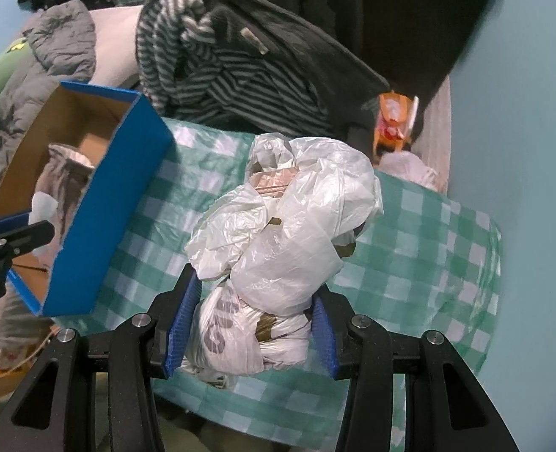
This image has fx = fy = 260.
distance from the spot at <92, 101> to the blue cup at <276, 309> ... not in the image
the spot at <430, 26>-the spot at <342, 369> closer to camera ... the spot at <342, 369>
the spot at <139, 186> camera range ... 319 millimeters
the crumpled white plastic bag at <295, 228> camera depth ... 87 millimeters
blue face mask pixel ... not in view
